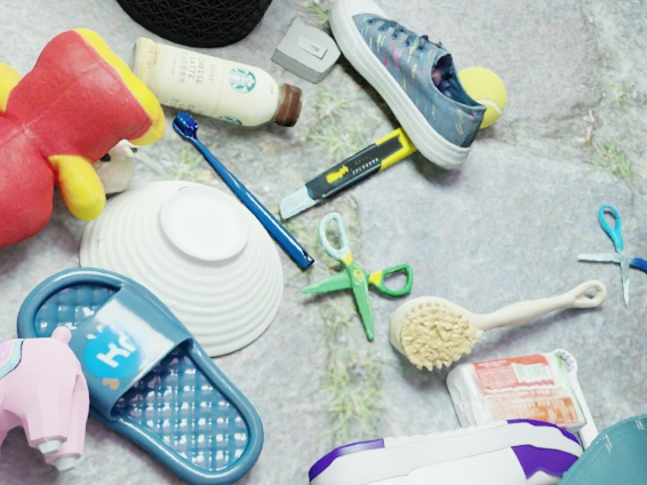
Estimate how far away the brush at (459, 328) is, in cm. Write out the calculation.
Edge pixels: (388, 321), (604, 301)
Physical size across the view ≈ 20.2 cm
Size in pixels = √((604 - 388)² + (321 - 301)²) = 217 px
Focal length ≈ 1050 px
Distance = focal length · physical size / size in pixels = 1050 · 20.2 / 217 = 97.7 cm
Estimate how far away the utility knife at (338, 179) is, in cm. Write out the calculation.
Edge pixels: (279, 214), (409, 138)
Physical size across the view ≈ 14.6 cm
Size in pixels = √((409 - 279)² + (214 - 138)²) = 151 px
Distance = focal length · physical size / size in pixels = 1050 · 14.6 / 151 = 101.5 cm
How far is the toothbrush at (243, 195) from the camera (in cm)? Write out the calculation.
Edge pixels: (176, 115), (312, 266)
Physical size across the view ≈ 18.5 cm
Size in pixels = √((312 - 176)² + (266 - 115)²) = 203 px
Distance = focal length · physical size / size in pixels = 1050 · 18.5 / 203 = 95.7 cm
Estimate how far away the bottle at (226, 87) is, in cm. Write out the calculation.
Edge pixels: (132, 66), (300, 111)
Physical size across the view ≈ 16.4 cm
Size in pixels = √((300 - 132)² + (111 - 66)²) = 174 px
Distance = focal length · physical size / size in pixels = 1050 · 16.4 / 174 = 99.0 cm
